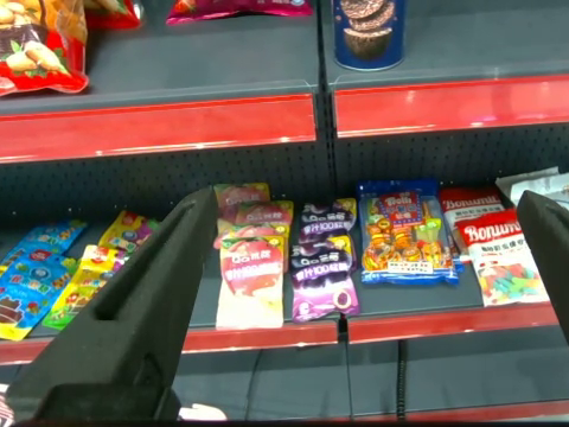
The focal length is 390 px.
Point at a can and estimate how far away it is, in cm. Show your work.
Position in the image: (369, 19)
Edges: (334, 35), (403, 35)
Span in the image = 403 − 334 = 69 px
True span ≈ 6.5 cm
Depth = focal length × true span ÷ span in the image = 390 × 6.5 ÷ 69 = 36.7 cm
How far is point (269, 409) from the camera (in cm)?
97.4
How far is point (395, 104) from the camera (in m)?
0.369
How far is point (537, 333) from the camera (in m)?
1.060
